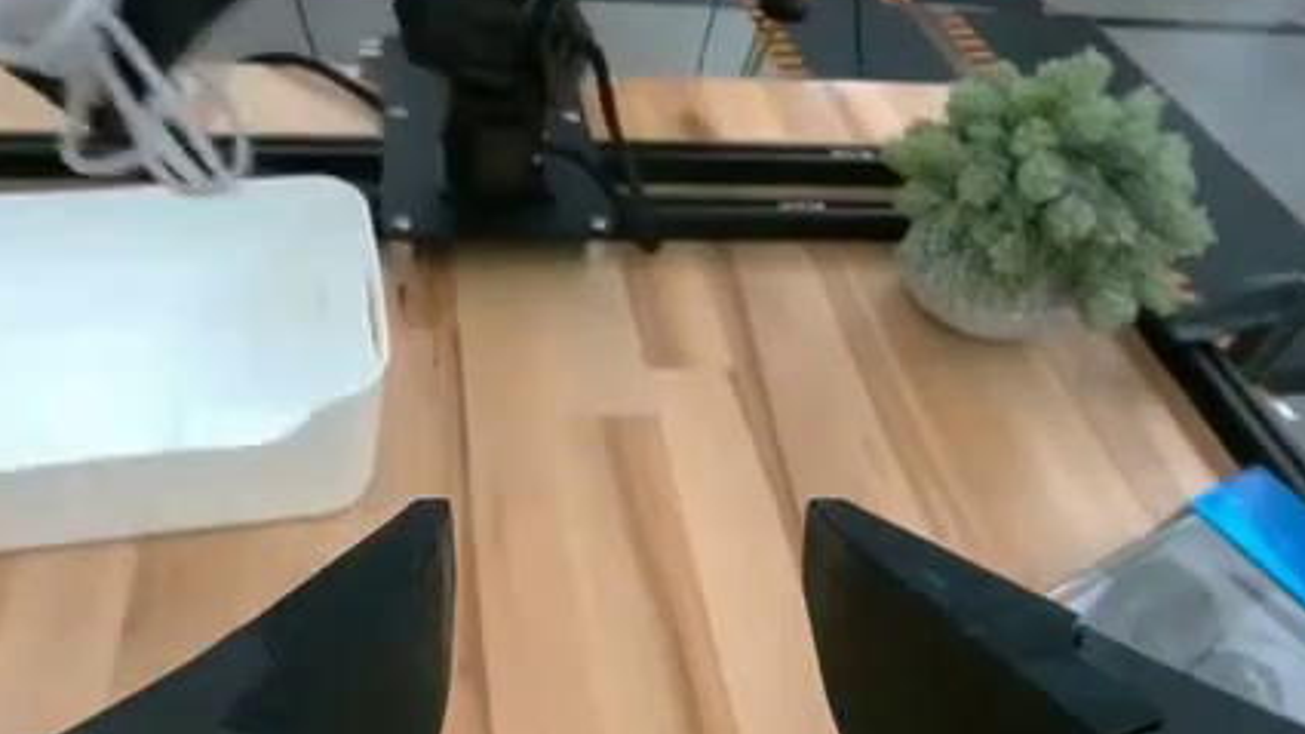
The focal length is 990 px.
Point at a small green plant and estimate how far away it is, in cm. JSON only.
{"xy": [1051, 185], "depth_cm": 44.9}
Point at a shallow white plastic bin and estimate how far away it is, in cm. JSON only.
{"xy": [136, 388], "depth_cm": 45.2}
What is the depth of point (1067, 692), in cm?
6.4
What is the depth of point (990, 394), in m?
0.52
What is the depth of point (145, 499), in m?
0.39
